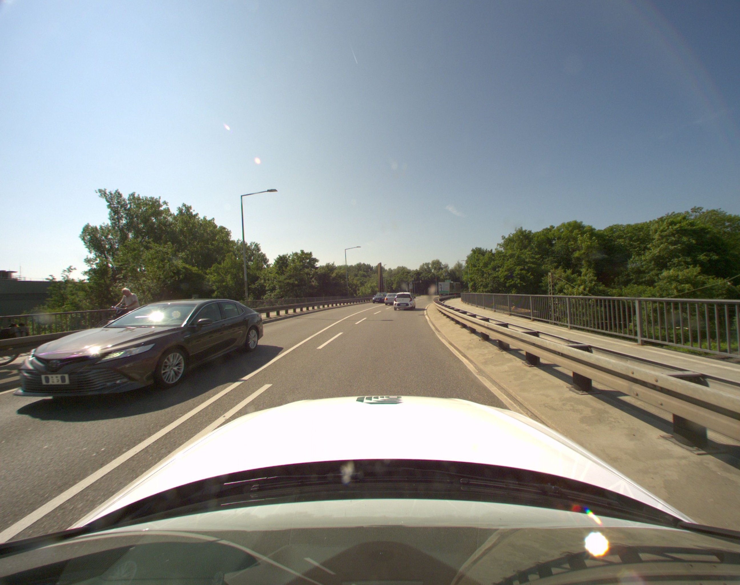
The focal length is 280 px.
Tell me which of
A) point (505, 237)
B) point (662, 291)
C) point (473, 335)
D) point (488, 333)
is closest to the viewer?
point (488, 333)

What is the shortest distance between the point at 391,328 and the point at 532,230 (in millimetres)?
68640

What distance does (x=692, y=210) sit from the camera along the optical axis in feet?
204

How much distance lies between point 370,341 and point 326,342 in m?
1.49

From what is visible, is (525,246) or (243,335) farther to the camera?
(525,246)

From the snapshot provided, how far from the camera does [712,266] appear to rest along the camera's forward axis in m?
50.5

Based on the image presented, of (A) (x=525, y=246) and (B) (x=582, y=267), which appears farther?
(A) (x=525, y=246)

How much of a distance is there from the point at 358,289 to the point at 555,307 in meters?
49.3

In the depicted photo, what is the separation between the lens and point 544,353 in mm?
4010

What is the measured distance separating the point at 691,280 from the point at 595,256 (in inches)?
901

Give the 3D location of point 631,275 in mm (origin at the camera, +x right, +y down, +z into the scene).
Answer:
(53791, -3149, 58005)

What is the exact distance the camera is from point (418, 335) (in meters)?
9.89

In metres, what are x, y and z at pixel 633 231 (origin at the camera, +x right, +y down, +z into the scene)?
(56.45, -12.74, 60.51)

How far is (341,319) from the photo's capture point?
15852mm

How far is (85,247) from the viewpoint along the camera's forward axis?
5734cm

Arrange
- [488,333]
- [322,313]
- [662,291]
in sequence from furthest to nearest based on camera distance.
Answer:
[662,291], [322,313], [488,333]

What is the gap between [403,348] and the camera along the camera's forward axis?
25.1ft

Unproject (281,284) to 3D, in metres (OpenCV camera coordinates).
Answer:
(-13.61, -0.91, 40.02)

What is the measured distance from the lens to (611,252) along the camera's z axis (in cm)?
6960

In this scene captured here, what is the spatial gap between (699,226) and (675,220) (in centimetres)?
348

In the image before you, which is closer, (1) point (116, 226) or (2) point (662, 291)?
(2) point (662, 291)

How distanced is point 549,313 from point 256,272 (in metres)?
61.3

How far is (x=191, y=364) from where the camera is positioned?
517 cm
